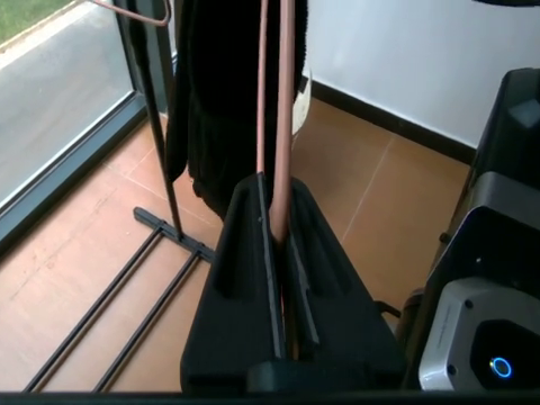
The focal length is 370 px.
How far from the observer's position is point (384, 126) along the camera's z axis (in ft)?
5.104

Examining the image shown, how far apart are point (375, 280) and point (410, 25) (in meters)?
0.836

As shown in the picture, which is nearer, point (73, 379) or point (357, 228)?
point (73, 379)

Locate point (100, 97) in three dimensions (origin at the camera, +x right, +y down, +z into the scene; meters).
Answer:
(-0.645, -0.401, 1.349)

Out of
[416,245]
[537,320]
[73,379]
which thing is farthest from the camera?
[416,245]

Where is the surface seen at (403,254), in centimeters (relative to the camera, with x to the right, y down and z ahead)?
(44.5, 17.6, 126.6)

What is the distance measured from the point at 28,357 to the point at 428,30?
5.065 feet

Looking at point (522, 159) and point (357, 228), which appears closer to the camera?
point (522, 159)

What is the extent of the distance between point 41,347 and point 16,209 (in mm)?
466

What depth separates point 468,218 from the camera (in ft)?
1.254

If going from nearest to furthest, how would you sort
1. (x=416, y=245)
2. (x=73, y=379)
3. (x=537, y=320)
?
(x=537, y=320) → (x=73, y=379) → (x=416, y=245)

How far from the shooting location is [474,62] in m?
1.210

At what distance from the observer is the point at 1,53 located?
953 mm

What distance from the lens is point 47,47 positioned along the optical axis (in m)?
1.065

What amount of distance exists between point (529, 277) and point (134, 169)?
1224mm

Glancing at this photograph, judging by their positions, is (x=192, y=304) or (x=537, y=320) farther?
(x=192, y=304)

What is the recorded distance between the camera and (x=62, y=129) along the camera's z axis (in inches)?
49.60

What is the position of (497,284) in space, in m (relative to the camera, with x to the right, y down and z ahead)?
(0.219, 0.079, 0.368)

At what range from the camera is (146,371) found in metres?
0.977

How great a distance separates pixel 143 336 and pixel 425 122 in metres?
1.264

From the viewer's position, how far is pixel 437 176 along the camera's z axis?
4.814ft

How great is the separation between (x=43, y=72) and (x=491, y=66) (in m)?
1.402

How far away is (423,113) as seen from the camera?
1431mm
